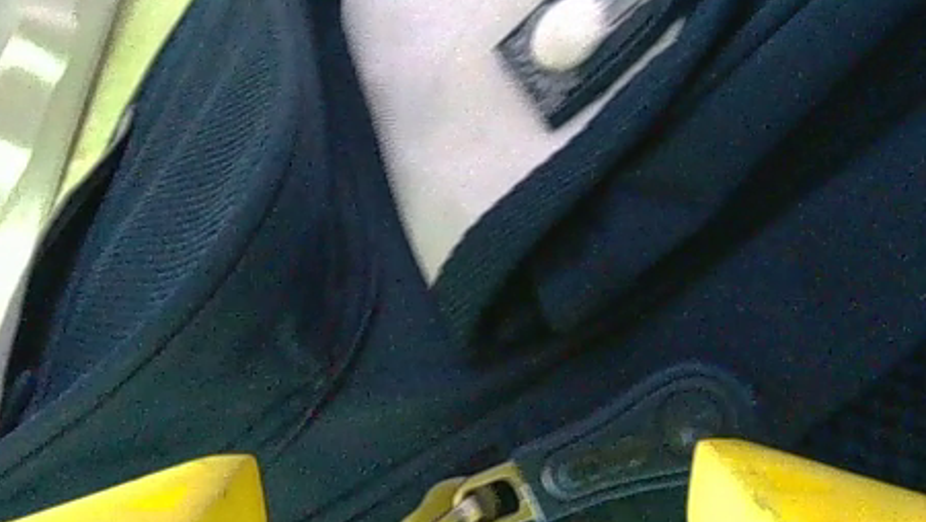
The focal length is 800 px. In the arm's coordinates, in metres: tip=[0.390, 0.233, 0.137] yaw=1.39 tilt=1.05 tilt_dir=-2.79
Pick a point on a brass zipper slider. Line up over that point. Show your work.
Brass zipper slider: at (465, 510)
Going straight down, the gripper lands at: (562, 487)
Error right in the image ~ -0.013 m
Error up in the image ~ -0.002 m
Image right, in the arm's axes = (cos(yaw), sin(yaw)) = (cos(1.39), sin(1.39)) = (0.180, 0.984)
Image up, in the arm's axes = (-sin(yaw), cos(yaw)) = (-0.984, 0.180)
Move = error right * image right + error up * image up = -0.013 * (0.180, 0.984) + (-0.002) * (-0.984, 0.180) = (0.000, -0.013) m
Target = tip + move = (0.390, 0.233) + (0.000, -0.013) = (0.390, 0.220) m
Distance to move = sqrt(0.000**2 + (-0.013)**2) = 0.013 m
Lined up before the move (within 0.02 m)? 0.013 < 0.02, so yes
